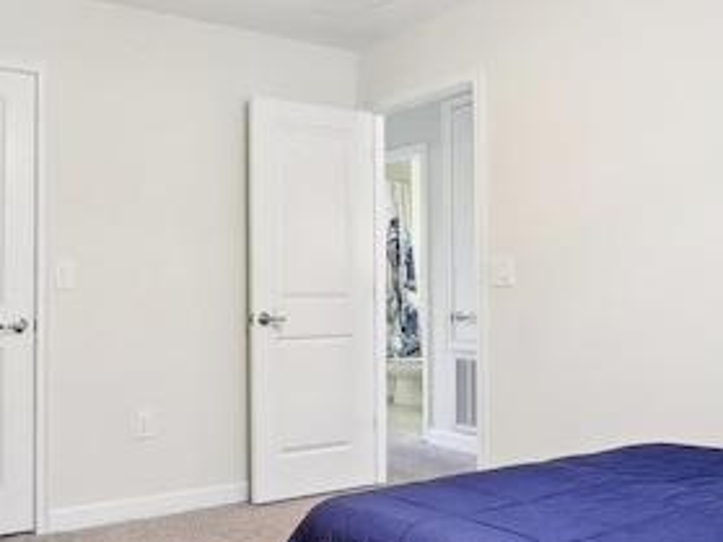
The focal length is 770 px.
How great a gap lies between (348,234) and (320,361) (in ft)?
2.29

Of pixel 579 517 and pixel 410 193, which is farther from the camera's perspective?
pixel 410 193

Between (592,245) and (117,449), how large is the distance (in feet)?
7.26

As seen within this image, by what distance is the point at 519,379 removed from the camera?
3417mm

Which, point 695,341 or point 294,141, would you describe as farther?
point 294,141

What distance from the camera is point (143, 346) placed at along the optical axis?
3.51m

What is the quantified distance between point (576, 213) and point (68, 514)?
249cm

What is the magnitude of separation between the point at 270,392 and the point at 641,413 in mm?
1663

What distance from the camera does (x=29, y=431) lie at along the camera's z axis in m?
3.14

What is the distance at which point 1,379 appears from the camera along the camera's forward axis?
121 inches

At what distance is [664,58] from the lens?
301cm

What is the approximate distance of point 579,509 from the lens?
1.66 m

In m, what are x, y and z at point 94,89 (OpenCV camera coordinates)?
(-1.22, -0.82, 3.40)

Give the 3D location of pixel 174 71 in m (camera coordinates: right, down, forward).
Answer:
(-0.91, -0.96, 3.67)

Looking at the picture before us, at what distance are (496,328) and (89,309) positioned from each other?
1814 mm

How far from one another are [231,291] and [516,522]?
97.9 inches

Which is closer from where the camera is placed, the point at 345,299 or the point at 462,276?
the point at 345,299

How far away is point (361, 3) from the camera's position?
12.0 feet

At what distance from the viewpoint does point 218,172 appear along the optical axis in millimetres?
3795

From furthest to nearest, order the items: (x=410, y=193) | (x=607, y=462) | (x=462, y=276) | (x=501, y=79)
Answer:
1. (x=410, y=193)
2. (x=462, y=276)
3. (x=501, y=79)
4. (x=607, y=462)

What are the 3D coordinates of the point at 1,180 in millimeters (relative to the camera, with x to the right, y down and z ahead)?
(-1543, -388, 3127)

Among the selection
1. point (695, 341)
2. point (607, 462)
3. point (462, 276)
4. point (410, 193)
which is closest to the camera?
point (607, 462)

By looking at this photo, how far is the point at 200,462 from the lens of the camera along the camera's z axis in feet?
12.0
